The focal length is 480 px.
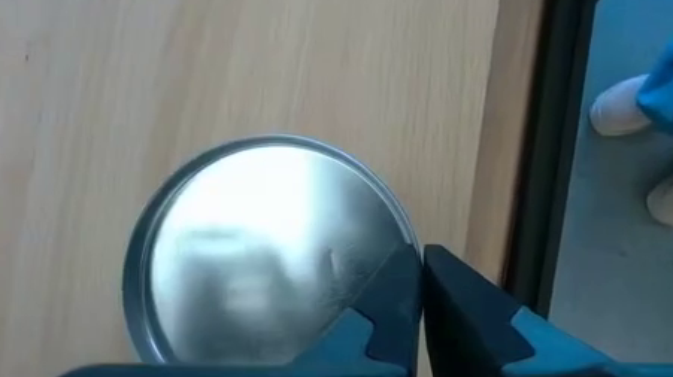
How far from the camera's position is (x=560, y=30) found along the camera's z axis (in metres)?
0.224

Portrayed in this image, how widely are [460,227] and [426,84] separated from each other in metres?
0.060

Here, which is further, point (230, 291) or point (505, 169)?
point (505, 169)

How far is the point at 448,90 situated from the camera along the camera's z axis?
195 millimetres

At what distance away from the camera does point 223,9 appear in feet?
0.686

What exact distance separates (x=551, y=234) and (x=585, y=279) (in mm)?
801

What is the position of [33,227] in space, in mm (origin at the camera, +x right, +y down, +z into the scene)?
(-133, 17, 220)

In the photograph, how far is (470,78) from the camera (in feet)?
0.635

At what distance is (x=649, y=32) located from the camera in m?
0.923

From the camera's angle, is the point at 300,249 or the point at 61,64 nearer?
the point at 300,249

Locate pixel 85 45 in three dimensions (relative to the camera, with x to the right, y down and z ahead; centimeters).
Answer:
(-11.0, -6.3, 21.8)

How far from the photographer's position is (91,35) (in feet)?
0.713

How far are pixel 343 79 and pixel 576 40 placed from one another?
11.9cm

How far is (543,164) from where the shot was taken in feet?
0.746

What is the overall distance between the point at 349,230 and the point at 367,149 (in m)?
0.083

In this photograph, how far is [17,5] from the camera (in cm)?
27.3

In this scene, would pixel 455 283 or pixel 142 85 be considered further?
pixel 142 85

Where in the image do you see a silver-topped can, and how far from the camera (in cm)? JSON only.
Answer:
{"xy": [266, 252], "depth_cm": 12.3}
